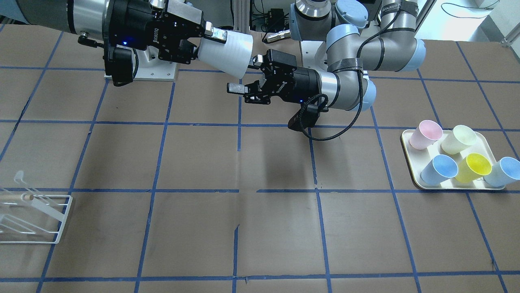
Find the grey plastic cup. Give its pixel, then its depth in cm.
(233, 58), 49.2 cm
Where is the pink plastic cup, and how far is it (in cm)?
(427, 132), 93.8 cm
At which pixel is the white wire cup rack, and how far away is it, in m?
(58, 206), 0.797 m
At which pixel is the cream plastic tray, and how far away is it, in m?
(466, 169), 0.849 m
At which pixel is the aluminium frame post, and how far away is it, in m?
(241, 7), 1.090 m
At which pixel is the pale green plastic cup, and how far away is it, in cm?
(461, 137), 92.4 cm
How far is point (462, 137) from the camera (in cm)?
92.4
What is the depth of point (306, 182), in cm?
87.1
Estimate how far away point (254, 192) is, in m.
0.852
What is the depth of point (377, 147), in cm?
94.9
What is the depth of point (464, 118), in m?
1.033
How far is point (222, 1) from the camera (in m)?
2.353
